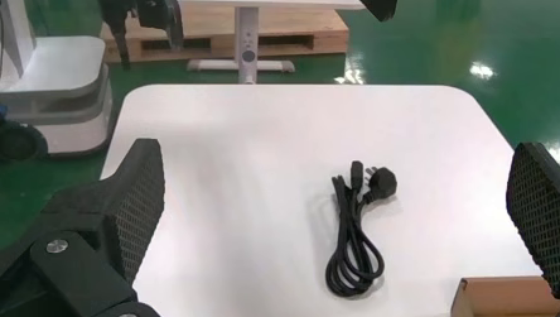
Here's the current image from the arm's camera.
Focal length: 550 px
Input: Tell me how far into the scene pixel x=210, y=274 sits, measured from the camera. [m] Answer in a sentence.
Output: Its depth is about 0.60 m.
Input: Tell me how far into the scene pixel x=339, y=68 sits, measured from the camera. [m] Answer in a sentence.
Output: Its depth is about 2.42 m.
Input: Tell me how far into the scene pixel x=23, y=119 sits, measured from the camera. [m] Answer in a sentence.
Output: Its depth is about 1.70 m.
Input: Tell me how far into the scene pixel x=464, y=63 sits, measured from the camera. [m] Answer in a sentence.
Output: Its depth is about 2.46 m.
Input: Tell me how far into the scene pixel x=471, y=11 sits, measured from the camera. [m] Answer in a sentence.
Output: Its depth is about 2.94 m.
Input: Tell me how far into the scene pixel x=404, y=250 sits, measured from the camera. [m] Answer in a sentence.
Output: Its depth is about 0.61 m.
